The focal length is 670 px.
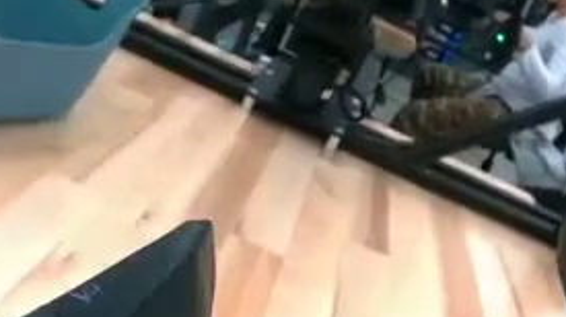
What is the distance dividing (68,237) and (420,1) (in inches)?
14.20

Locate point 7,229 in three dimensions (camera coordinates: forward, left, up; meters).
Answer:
(0.403, 0.161, -0.041)

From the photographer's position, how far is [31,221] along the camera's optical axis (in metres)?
0.418

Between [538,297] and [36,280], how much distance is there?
462 millimetres

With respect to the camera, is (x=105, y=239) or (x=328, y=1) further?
(x=328, y=1)

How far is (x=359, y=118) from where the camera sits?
79.4cm

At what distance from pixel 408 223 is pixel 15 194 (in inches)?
14.68

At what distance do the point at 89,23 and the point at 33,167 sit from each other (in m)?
0.189

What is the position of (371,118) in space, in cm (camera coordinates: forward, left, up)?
(81.2, -10.9, 5.0)

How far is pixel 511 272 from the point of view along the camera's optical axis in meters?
0.660

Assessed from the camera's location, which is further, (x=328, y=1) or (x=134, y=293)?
(x=328, y=1)

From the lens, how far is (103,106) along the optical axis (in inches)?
23.98

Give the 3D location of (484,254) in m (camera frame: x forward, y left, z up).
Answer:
(0.671, -0.206, -0.097)

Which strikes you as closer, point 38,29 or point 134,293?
point 134,293

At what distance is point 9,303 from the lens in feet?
1.145

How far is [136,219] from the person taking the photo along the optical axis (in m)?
0.467

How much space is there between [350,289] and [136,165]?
7.58 inches

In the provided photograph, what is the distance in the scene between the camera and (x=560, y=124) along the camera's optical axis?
0.761 m

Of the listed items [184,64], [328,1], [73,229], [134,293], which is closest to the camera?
[134,293]

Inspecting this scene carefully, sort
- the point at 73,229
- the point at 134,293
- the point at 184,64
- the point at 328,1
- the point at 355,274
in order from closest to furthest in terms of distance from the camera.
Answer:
the point at 134,293 → the point at 73,229 → the point at 355,274 → the point at 328,1 → the point at 184,64

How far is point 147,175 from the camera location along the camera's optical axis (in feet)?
1.733

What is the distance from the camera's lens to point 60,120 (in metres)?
0.548

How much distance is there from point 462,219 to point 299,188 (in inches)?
8.53
